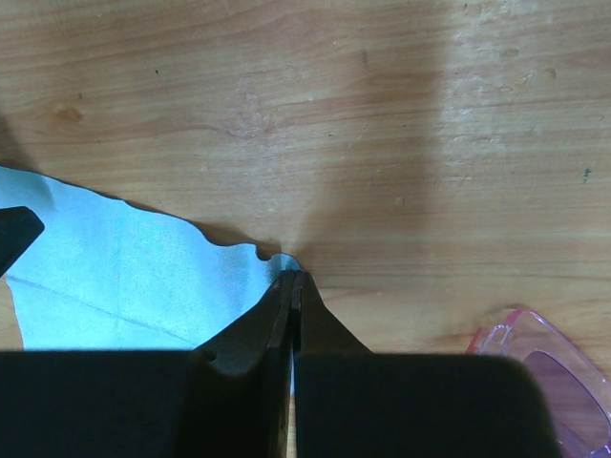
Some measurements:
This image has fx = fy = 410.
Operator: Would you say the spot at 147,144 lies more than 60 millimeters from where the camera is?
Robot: Yep
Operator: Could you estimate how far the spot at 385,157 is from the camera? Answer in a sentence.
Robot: The spot at 385,157 appears at a camera distance of 121 millimeters.
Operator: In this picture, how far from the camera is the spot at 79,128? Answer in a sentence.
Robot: Looking through the camera, the spot at 79,128 is about 137 millimeters away.
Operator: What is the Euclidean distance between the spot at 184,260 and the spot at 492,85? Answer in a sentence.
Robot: Measured point to point, the spot at 184,260 and the spot at 492,85 are 119 millimeters apart.
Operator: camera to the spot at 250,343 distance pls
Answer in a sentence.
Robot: From where the picture was taken, the spot at 250,343 is about 82 millimeters away.
